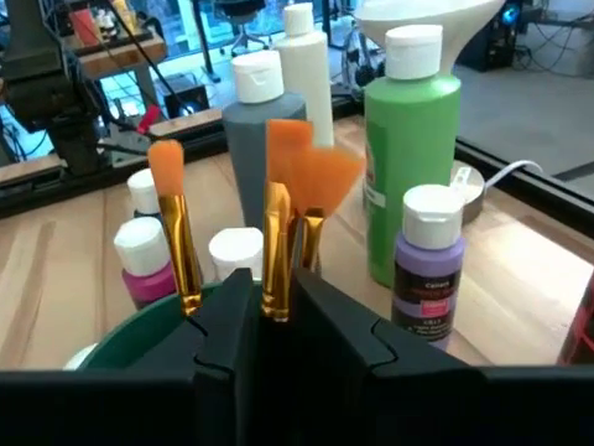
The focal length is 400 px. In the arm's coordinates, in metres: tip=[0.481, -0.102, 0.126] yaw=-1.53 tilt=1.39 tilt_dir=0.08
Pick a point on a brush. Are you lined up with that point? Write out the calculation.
Brush: at (166, 156)
Where the gripper would land, going straight down: (279, 287)
Offset right in the image ≈ -0.026 m
Offset up in the image ≈ 0.027 m
Image right, in the arm's axes = (cos(yaw), sin(yaw)) = (cos(-1.53), sin(-1.53)) = (0.041, -0.999)
Image up, in the arm's axes = (-sin(yaw), cos(yaw)) = (0.999, 0.041)
Move = offset right * image right + offset up * image up = -0.026 * (0.041, -0.999) + 0.027 * (0.999, 0.041) = (0.026, 0.027) m
Target = tip + move = (0.481, -0.102) + (0.026, 0.027) = (0.507, -0.075) m
Distance to move = sqrt(0.026^2 + 0.027^2) = 0.037 m
Lined up (within 0.02 m)? 0.037 >= 0.02, so no
